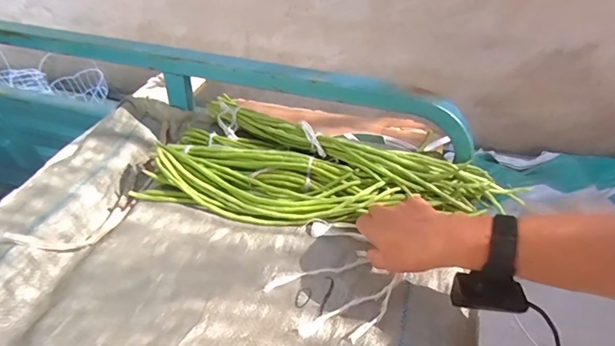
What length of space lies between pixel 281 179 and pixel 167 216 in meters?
0.170

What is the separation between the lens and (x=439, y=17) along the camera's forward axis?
1.850m

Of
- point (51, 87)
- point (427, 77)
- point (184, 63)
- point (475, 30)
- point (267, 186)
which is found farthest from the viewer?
point (51, 87)

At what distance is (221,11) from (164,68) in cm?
147.7

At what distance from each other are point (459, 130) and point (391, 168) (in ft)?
0.410

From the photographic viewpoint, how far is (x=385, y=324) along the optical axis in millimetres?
448

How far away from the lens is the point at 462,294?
420 mm

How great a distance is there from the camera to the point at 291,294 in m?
0.479

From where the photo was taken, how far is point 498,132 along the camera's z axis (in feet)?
6.999

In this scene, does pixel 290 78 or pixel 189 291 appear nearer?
pixel 189 291

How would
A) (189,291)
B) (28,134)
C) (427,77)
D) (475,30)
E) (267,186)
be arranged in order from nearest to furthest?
(189,291) → (267,186) → (28,134) → (475,30) → (427,77)

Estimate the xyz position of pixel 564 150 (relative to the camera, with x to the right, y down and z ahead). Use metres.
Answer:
(1.358, -0.119, 2.144)

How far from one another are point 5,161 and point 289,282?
3.004ft

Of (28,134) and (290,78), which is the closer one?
(290,78)

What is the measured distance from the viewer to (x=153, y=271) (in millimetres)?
502

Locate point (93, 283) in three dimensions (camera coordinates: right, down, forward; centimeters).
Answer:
(-25.8, 13.3, 48.9)

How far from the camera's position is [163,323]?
45.0 centimetres

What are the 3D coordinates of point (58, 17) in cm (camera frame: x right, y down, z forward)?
(-132.4, -83.0, 216.0)

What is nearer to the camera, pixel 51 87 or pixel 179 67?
pixel 179 67

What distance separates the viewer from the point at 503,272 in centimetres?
39.1

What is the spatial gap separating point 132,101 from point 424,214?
1.852 ft

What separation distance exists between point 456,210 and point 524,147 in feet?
6.041

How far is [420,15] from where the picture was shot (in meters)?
1.861
